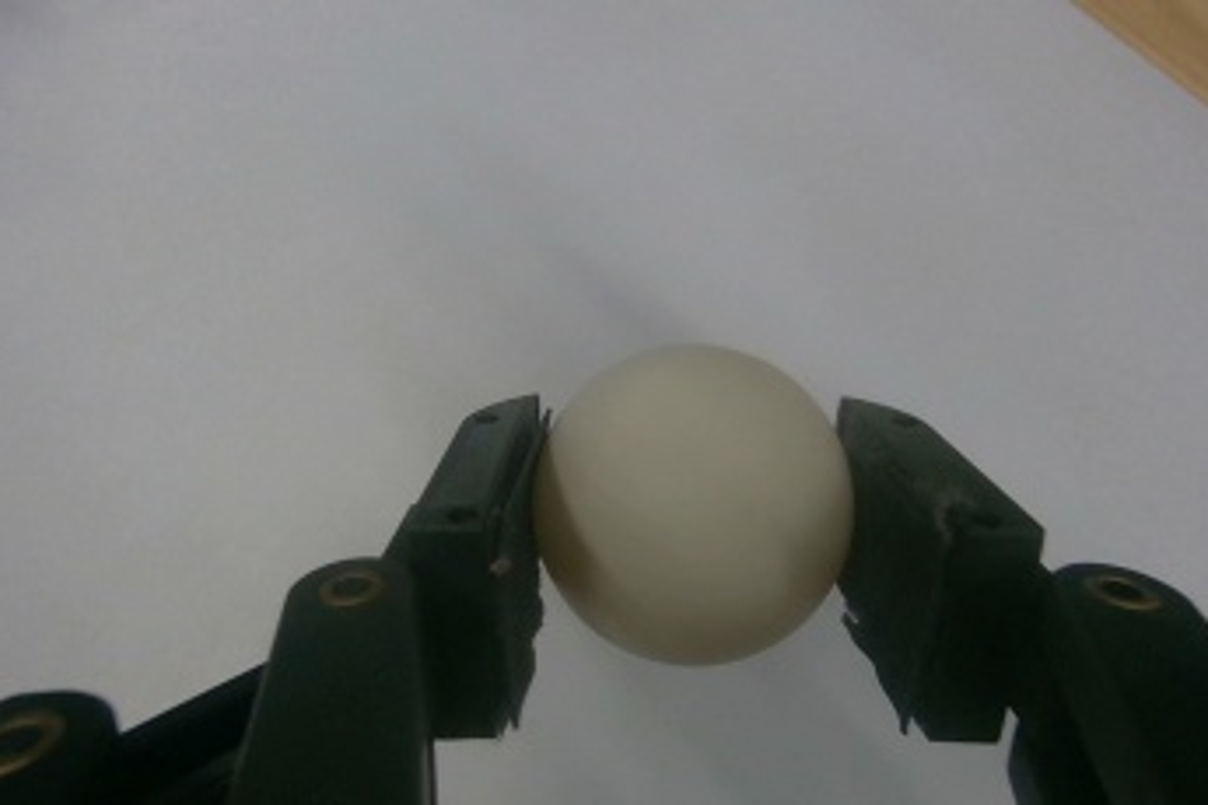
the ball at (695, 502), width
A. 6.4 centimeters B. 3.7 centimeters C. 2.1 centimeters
B
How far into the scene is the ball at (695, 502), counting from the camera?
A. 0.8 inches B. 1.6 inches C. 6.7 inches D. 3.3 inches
D
